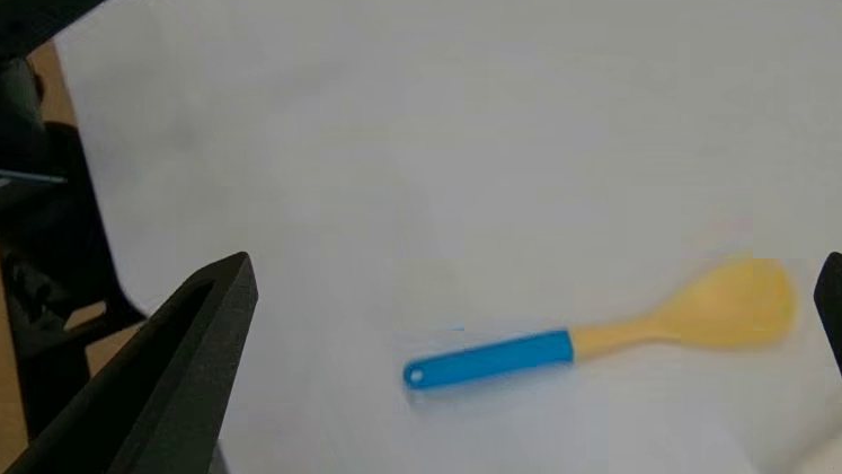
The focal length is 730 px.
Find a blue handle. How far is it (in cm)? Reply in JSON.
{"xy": [541, 350], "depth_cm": 35.2}
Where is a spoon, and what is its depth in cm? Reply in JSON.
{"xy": [732, 310], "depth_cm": 36.7}
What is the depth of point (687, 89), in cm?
42.8
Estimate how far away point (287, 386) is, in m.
0.374
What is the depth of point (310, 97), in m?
0.452
